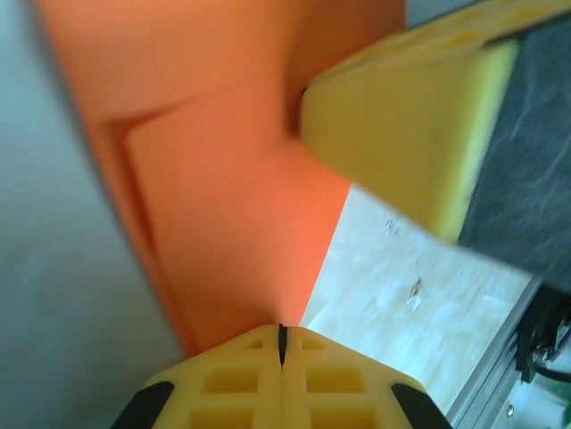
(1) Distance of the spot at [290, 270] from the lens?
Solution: 0.094 m
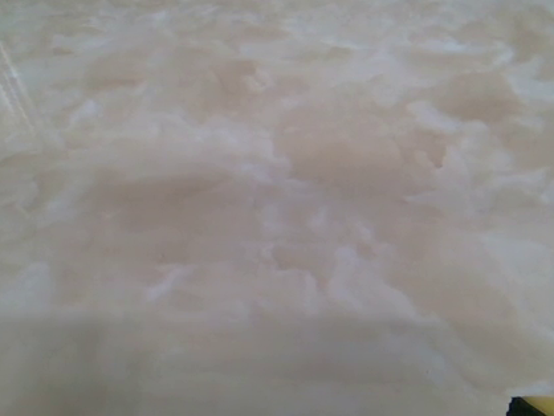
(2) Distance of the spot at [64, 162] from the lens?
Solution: 0.217 m
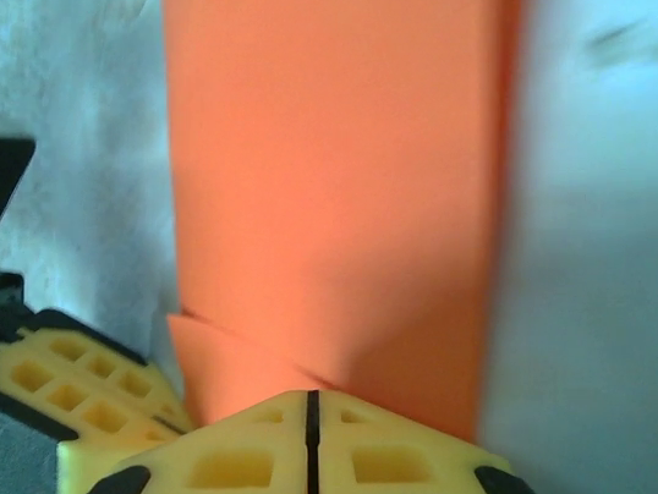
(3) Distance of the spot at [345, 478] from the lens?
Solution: 0.062 m
